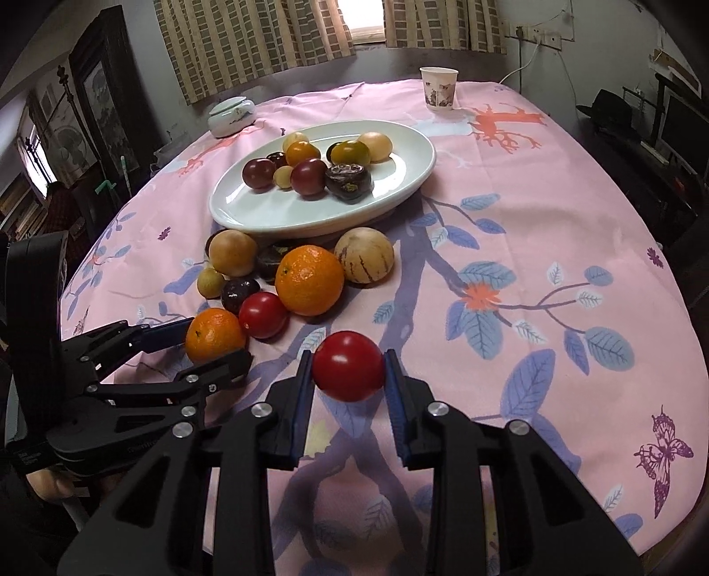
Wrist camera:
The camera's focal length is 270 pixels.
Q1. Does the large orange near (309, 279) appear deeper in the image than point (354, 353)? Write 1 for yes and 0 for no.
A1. 1

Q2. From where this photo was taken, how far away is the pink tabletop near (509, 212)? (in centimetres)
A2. Depth: 21.0 cm.

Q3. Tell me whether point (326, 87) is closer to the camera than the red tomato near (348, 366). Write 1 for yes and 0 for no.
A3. 0

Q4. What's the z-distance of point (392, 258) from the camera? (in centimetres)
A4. Around 19.0 cm.

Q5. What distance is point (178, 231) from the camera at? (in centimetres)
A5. The depth is 31.5 cm.

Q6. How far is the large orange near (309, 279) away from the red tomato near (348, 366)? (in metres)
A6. I'd say 0.074 m.

